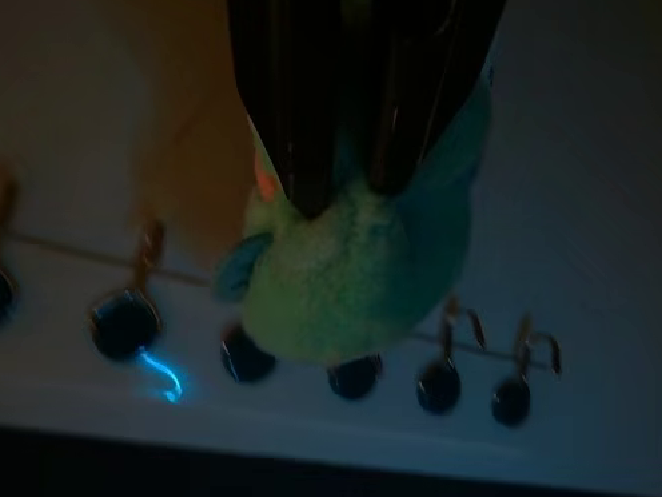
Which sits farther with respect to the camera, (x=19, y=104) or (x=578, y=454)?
(x=578, y=454)

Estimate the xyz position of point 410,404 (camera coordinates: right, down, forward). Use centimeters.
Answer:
(2.9, 5.7, 19.4)

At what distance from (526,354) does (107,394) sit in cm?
16.1

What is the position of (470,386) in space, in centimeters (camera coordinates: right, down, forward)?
(5.4, 5.4, 20.6)

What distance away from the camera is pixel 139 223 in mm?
150

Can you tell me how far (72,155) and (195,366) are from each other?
0.071m

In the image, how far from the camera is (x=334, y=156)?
0.299 ft

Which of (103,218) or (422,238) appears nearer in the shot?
(422,238)

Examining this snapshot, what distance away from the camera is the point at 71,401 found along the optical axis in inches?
5.68

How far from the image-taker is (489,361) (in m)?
0.210

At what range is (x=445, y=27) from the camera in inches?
2.75

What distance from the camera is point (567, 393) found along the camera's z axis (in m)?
0.231

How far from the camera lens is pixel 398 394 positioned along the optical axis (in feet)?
0.627

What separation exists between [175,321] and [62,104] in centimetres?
6.8

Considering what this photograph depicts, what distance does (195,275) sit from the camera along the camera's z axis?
15.8 cm

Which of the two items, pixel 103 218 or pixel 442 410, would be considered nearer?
pixel 103 218

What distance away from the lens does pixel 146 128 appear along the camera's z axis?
0.149 meters

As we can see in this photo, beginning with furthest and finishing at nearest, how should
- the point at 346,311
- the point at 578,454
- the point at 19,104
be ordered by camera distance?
the point at 578,454 > the point at 19,104 > the point at 346,311

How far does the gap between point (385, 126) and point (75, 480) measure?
13.5cm

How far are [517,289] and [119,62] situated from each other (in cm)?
16.4

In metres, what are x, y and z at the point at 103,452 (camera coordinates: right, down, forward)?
(-0.067, 0.060, 0.149)

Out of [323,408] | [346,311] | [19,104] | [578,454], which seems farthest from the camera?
[578,454]
